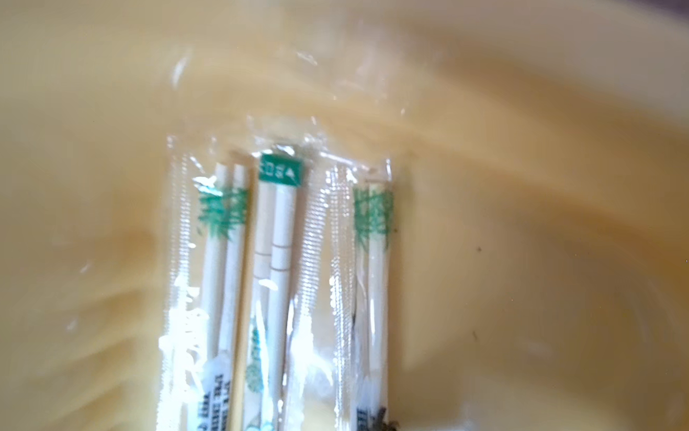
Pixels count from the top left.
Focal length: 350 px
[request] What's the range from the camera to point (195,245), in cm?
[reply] Maybe 9.9 centimetres.
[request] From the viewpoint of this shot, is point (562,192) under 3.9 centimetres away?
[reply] No
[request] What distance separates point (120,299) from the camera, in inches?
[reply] The camera is 4.2 inches from point (120,299).
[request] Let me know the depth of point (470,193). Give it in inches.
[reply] Approximately 3.2 inches.
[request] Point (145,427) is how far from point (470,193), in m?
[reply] Estimated: 0.121 metres.
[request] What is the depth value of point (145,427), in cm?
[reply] Close to 11.6 centimetres.
